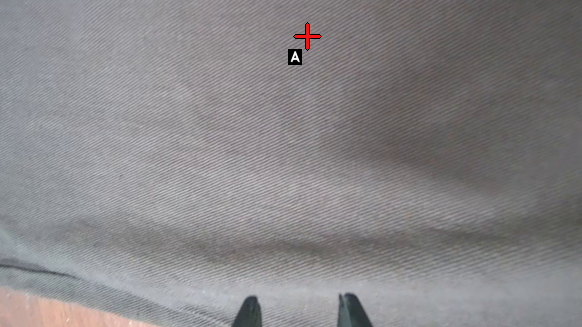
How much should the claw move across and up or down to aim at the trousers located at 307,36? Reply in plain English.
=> The gripper is lined up with the trousers located at 307,36 once it moves 0.004 m to the right and 0.055 m up.
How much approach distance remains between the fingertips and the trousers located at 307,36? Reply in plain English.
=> The gripper's remaining advance to be level with the trousers located at 307,36 is 0.073 m.
